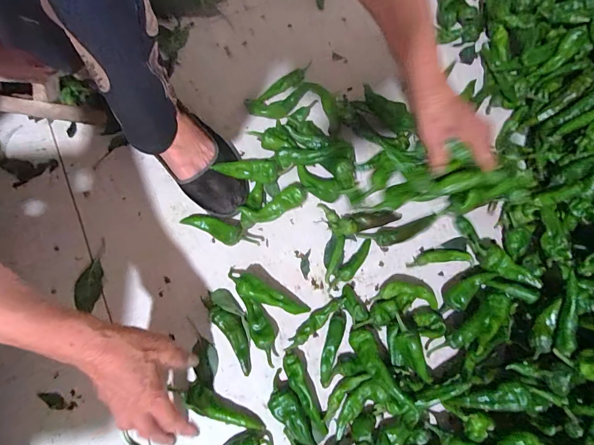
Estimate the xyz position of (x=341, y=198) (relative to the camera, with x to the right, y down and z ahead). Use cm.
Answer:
(6.3, -3.3, 50.8)

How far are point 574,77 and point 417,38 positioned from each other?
11.65 inches

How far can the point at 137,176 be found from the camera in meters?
0.538

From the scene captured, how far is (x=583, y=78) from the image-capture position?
485 mm

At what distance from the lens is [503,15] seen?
541mm

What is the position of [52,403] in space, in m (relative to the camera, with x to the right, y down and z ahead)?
(-0.297, 0.220, 0.448)

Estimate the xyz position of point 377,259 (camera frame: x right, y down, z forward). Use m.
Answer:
(0.113, 0.052, 0.493)

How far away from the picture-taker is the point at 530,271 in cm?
45.8

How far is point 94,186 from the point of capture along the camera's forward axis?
535 millimetres

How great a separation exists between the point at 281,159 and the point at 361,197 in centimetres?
12.7

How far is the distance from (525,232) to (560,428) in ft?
0.758

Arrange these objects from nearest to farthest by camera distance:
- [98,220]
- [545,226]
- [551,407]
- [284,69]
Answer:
[551,407], [545,226], [98,220], [284,69]

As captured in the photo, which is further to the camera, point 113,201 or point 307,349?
point 113,201

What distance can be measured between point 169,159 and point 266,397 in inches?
13.17

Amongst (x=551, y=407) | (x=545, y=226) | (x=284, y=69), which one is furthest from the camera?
(x=284, y=69)

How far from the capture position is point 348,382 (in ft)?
1.436

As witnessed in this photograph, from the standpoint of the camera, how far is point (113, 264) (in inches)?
19.72

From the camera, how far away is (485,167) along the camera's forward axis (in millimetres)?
455

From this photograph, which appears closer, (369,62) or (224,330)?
(224,330)

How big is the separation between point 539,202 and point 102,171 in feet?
1.993

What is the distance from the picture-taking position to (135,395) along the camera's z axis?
0.346m

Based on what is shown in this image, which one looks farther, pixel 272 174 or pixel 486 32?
pixel 486 32

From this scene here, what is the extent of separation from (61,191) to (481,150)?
0.588 metres
